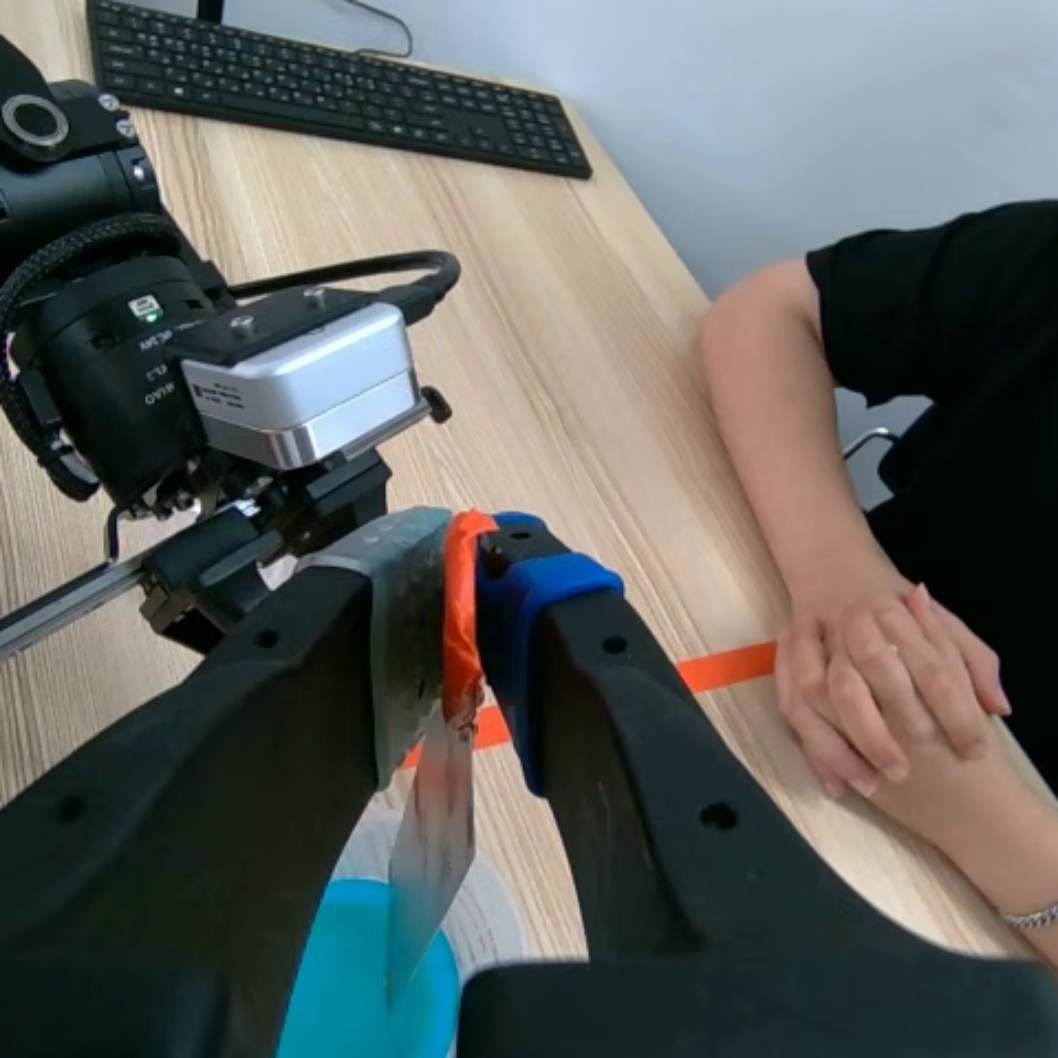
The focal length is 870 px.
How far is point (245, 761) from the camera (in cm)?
7.7
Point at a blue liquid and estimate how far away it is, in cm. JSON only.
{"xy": [338, 1019], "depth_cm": 30.5}
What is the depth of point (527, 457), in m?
0.55
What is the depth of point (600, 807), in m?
0.08
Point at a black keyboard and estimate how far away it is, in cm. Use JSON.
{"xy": [162, 60], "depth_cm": 64.1}
